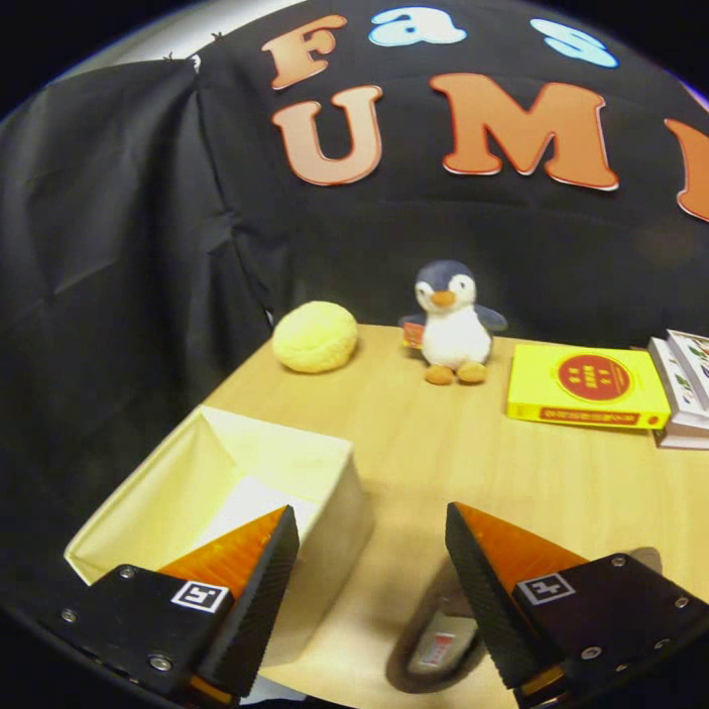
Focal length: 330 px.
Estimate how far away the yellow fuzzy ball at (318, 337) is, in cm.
60.7
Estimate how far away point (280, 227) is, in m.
0.830
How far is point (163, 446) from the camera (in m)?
0.279
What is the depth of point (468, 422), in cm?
47.5
